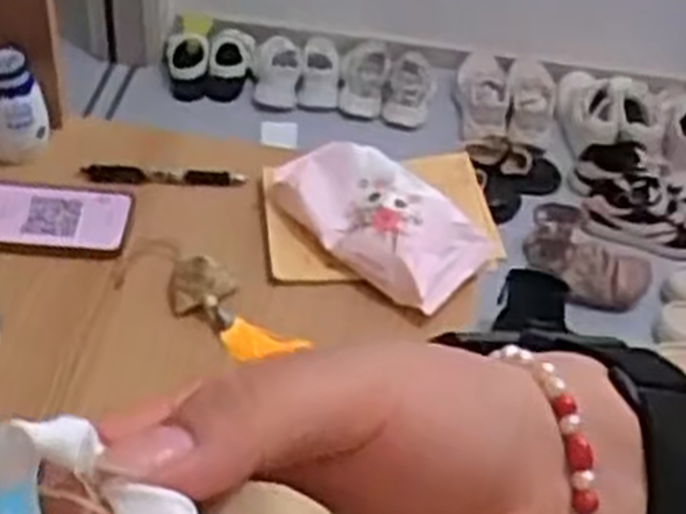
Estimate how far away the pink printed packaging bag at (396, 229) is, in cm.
92.1
